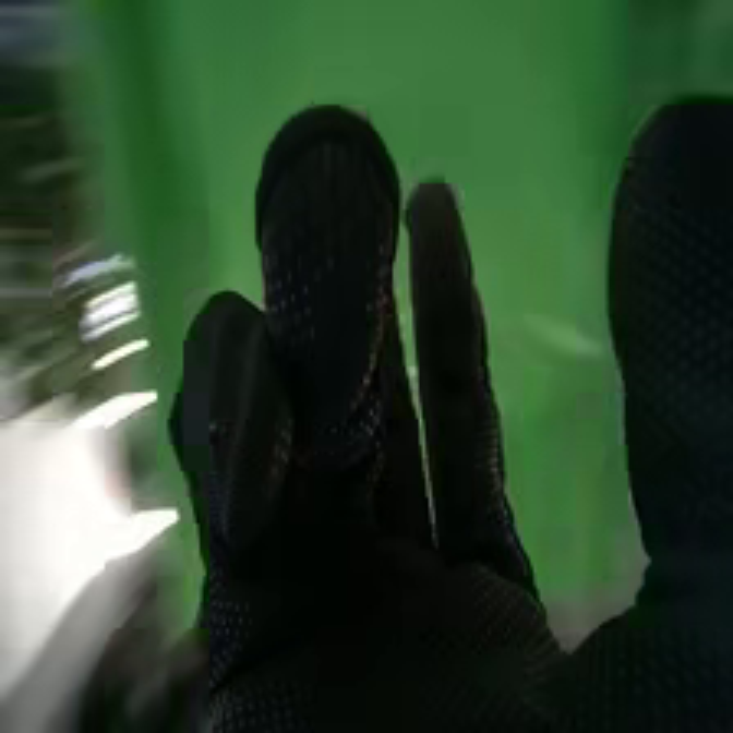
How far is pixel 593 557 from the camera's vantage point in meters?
1.25

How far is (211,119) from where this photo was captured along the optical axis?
1.15m

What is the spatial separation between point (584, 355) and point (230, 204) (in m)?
1.18

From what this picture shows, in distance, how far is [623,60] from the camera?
42.76 inches

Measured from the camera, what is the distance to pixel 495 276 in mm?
1143

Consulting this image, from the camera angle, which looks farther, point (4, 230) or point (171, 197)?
point (4, 230)

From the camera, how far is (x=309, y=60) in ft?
3.60

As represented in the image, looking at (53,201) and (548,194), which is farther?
(53,201)

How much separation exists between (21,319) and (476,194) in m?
2.63

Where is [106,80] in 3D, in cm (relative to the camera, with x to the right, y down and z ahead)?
(-77.5, -47.0, 107.6)

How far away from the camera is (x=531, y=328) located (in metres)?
1.18

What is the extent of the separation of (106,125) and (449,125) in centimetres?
102.2

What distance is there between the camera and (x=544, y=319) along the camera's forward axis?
1.18 m

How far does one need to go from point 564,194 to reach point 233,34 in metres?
1.04

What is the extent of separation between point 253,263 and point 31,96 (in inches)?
69.68

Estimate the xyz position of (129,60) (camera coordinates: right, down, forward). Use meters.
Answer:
(-0.714, -0.506, 1.085)

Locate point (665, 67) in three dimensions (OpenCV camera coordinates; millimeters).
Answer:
(884, -500, 1095)

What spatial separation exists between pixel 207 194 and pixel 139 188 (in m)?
0.20

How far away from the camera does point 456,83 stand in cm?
105.7

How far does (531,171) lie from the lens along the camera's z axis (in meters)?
1.11

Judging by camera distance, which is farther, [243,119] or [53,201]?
[53,201]
